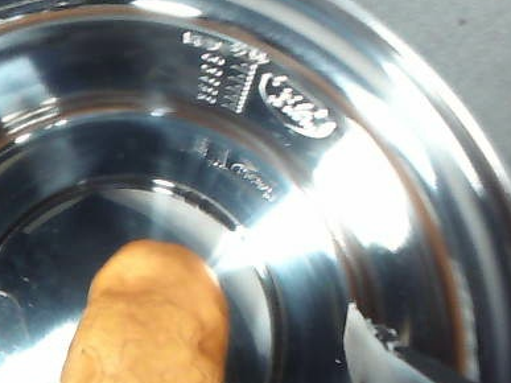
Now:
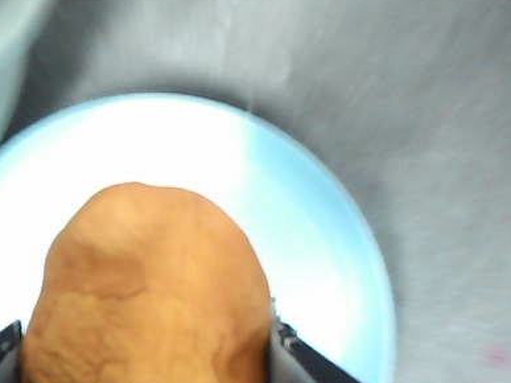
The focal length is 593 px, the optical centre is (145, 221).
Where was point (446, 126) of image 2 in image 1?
out of view
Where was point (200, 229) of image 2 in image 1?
moved
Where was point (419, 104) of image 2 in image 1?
out of view
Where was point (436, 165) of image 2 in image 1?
out of view
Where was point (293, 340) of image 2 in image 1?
on the gripper
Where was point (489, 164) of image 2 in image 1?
out of view
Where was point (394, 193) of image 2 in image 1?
out of view
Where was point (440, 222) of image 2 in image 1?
out of view
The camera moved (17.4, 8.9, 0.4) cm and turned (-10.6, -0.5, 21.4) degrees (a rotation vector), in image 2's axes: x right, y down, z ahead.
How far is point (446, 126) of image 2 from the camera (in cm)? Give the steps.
In image 1: out of view, so can't triangulate
Estimated depth ~ 26.7 cm
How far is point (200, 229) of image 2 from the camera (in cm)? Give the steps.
In image 1: it moved, so can't triangulate
Estimated depth ~ 11.8 cm
